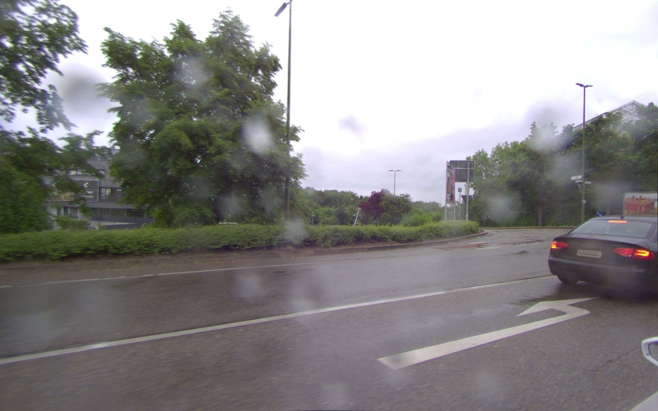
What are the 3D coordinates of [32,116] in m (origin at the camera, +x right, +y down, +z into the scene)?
(-7.16, -2.09, 8.08)

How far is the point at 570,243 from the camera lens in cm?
591

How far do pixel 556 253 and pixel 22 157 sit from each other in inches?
480

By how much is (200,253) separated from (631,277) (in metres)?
8.62

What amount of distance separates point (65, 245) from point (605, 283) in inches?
402

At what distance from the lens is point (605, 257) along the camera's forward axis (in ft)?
18.1

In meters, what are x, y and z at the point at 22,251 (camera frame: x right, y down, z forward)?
(-6.33, 0.85, 6.91)

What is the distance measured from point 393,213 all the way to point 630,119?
82.9 feet

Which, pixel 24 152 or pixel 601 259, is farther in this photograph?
pixel 24 152

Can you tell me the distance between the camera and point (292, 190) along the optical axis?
12517mm

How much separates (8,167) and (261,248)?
5809 millimetres

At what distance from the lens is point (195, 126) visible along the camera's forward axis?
9.85 metres

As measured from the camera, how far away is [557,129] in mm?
37470

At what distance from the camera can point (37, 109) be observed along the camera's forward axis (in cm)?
804

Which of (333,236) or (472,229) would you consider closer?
(333,236)

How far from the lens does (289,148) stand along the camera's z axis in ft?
35.4

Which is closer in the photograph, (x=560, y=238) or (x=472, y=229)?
(x=560, y=238)

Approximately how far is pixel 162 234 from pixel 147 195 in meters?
3.87

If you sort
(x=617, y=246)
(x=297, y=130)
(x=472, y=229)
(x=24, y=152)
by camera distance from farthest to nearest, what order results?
(x=472, y=229)
(x=297, y=130)
(x=24, y=152)
(x=617, y=246)

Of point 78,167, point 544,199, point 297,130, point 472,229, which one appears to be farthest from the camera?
point 544,199

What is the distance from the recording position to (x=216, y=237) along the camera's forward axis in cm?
905

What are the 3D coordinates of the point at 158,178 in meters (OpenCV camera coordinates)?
(-5.35, -0.87, 10.44)

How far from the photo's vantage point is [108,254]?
7.60 m
